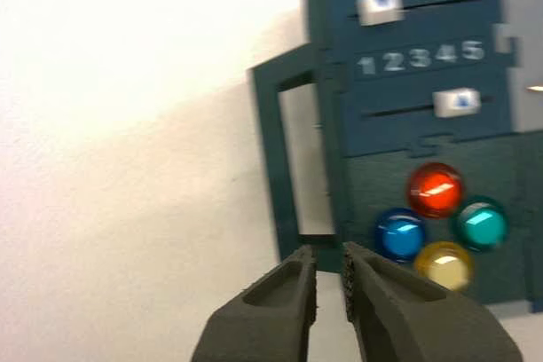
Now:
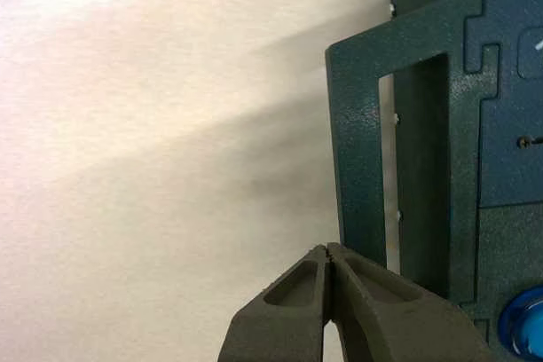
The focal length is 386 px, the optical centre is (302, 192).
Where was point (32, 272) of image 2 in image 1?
[90, 247]
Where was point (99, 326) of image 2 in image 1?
[133, 289]
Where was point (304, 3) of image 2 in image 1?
hidden
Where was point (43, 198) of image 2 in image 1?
[104, 191]
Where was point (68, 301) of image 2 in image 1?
[113, 269]
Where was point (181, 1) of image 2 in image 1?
[198, 62]
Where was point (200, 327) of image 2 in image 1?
[206, 290]
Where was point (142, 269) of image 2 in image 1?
[166, 243]
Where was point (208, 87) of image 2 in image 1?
[214, 114]
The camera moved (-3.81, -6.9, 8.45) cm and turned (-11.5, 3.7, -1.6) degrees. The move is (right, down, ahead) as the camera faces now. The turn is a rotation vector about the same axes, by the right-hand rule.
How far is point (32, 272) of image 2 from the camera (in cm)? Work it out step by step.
Same point in image 1: (90, 247)
Lens distortion: small
Without the rotation = (90, 247) rotated by (11.5, -3.7, 1.6) degrees = (57, 163)
Shift in y = 163 − 272 = -109 px
Pixels from centre = 163 − 192 = -29 px
Depth = (focal length × move down − pixels from centre × move ahead) ÷ shift = (386 × (-6.9) − (-29) × 8.45) ÷ (-109) = (-2663.4 − (-245.05)) ÷ (-109) = -2418.35 ÷ (-109) = 22.2 cm
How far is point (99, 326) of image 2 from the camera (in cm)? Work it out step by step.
Same point in image 1: (133, 289)
Lens distortion: small
Without the rotation = (133, 289) rotated by (11.5, -3.7, 1.6) degrees = (106, 206)
Shift in y = 206 − 326 = -120 px
Pixels from centre = 206 − 192 = 14 px
Depth = (focal length × move down − pixels from centre × move ahead) ÷ shift = (386 × (-6.9) − 14 × 8.45) ÷ (-120) = (-2663.4 − 118.3) ÷ (-120) = -2781.7 ÷ (-120) = 23.2 cm
